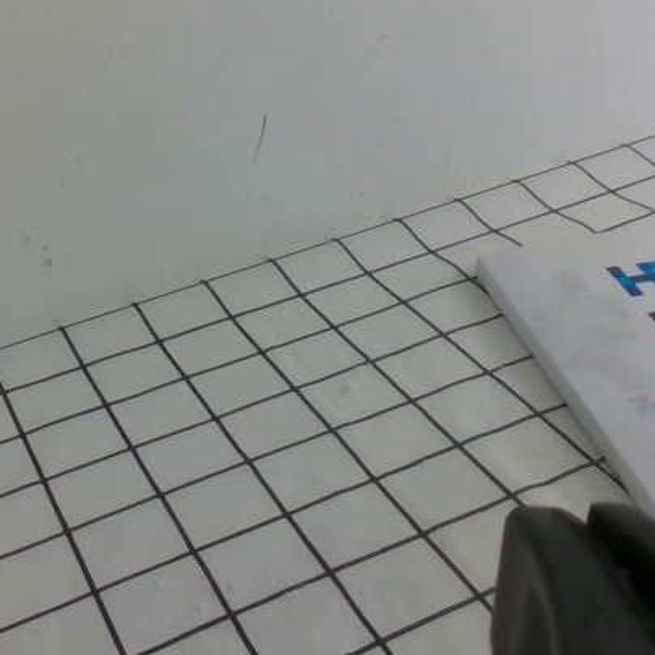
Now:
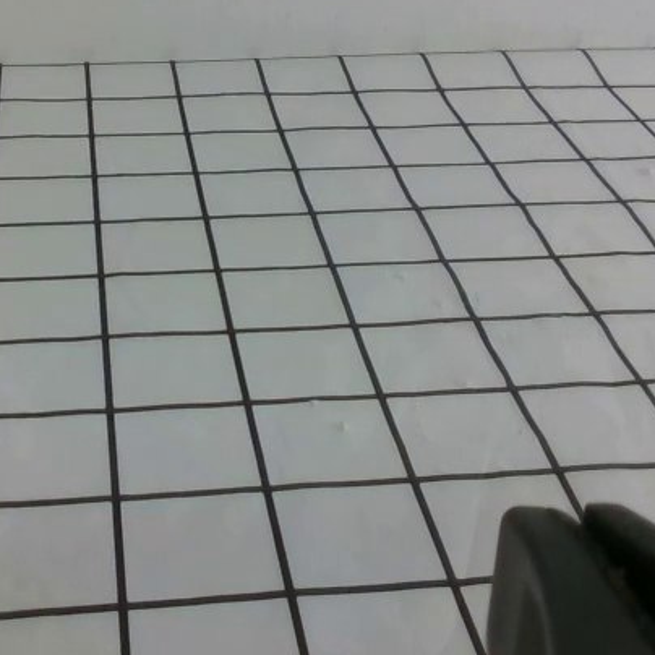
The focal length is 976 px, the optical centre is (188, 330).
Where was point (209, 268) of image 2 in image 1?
out of view
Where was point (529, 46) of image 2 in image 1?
[228, 269]
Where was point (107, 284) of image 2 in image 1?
out of view
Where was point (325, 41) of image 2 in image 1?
[45, 318]
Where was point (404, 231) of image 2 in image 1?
[156, 522]
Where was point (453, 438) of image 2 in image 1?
out of view
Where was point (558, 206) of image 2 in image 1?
[283, 449]
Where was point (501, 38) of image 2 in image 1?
[199, 270]
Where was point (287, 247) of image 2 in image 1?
[53, 577]
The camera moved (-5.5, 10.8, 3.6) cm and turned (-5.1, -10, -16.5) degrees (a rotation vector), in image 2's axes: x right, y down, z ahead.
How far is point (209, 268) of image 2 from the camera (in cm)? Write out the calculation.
In image 1: out of view, so can't triangulate
Estimated depth: about 45.2 cm
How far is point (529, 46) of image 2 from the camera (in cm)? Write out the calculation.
In image 1: (228, 269)
Lens distortion: small
Corrected for the turn = (228, 269) rotated by (5.1, 10, 16.5) degrees = (430, 219)
Parallax in y = 219 - 46 = 173 px
Pixels from centre = 219 - 330 = -111 px
Depth = (focal length * move down - pixels from centre * move ahead) / parallax = (976 * 10.8 - (-111) * 3.6) / 173 = (10540.8 - (-399.6)) / 173 = 10940.4 / 173 = 63.2 cm
